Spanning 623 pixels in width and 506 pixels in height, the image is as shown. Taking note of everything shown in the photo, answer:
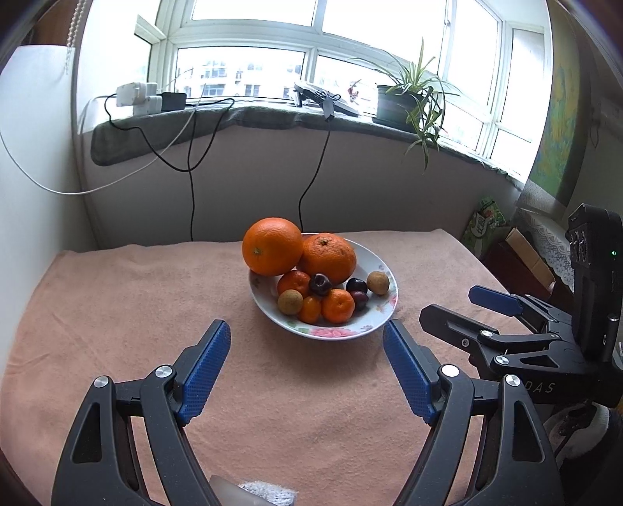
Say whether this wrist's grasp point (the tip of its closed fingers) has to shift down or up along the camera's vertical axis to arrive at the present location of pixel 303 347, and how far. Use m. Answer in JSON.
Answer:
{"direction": "down", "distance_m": 0.056}

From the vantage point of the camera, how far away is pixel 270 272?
0.246 meters

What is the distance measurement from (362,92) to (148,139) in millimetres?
1129

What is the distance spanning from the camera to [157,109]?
0.329 m

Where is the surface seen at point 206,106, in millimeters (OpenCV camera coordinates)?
(-198, -301, 370)

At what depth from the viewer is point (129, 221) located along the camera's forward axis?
40.4 cm

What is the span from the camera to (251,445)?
146 millimetres

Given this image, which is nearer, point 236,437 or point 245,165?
point 236,437

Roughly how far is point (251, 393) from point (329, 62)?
4.479ft

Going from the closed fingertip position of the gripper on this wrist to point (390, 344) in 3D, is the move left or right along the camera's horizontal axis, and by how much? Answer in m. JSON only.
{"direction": "right", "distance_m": 0.040}

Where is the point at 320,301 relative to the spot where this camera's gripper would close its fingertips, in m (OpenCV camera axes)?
(0.015, 0.011, 0.120)

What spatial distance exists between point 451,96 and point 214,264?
180.5 centimetres

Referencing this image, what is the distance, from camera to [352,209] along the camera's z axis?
564mm

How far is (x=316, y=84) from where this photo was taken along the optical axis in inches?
39.42

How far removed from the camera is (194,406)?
0.213ft

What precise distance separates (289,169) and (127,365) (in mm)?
428

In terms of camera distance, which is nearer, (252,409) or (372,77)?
(252,409)

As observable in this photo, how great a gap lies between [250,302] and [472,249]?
2.858 ft

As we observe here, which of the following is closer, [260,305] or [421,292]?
[260,305]

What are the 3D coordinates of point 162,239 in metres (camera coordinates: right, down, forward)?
(-0.313, -0.043, 0.450)

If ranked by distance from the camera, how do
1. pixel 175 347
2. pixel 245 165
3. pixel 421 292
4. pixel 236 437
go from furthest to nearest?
pixel 245 165, pixel 421 292, pixel 175 347, pixel 236 437

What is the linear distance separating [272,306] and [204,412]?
5.04 inches

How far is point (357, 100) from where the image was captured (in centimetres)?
102.0

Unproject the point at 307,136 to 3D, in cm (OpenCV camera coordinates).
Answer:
(0.1, -24.1, 42.6)

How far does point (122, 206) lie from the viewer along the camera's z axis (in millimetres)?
381

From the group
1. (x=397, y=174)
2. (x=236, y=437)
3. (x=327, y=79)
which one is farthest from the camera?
(x=327, y=79)

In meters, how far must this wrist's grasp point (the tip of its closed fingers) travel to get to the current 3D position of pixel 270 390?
0.109
